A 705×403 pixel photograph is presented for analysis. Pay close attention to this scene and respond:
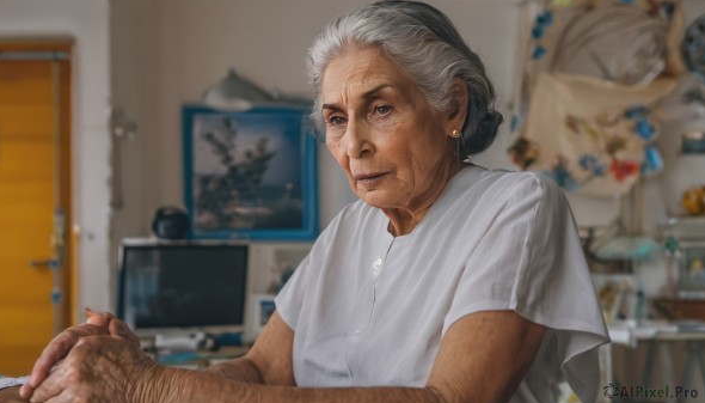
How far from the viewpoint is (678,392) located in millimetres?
5164

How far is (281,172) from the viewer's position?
566 centimetres

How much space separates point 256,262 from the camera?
5.46 meters

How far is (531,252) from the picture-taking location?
4.11 ft

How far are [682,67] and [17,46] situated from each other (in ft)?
13.1

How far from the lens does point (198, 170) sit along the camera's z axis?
18.4 feet

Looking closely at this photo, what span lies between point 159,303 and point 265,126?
7.62ft

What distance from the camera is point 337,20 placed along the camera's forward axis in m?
1.42

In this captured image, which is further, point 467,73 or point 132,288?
point 132,288

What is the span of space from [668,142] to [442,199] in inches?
186

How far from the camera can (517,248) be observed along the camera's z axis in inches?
49.4

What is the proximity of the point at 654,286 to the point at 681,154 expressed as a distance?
88cm

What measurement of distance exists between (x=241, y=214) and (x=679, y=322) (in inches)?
110

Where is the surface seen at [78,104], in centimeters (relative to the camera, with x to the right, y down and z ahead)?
(-147, -52, 476)

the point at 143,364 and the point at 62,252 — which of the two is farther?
the point at 62,252

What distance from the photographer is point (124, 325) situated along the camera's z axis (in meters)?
1.50

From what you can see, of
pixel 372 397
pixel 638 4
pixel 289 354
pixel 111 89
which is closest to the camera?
pixel 372 397

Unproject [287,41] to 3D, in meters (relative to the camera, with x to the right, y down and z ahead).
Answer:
(-0.42, -1.02, 5.65)

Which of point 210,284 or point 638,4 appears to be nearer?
point 210,284

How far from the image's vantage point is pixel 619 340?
4.85 metres

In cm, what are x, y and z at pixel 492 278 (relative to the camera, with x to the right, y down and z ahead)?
(19, 11, 123)

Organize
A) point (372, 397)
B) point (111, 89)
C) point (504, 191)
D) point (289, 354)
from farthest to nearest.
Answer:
point (111, 89) → point (289, 354) → point (504, 191) → point (372, 397)

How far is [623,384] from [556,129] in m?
1.72
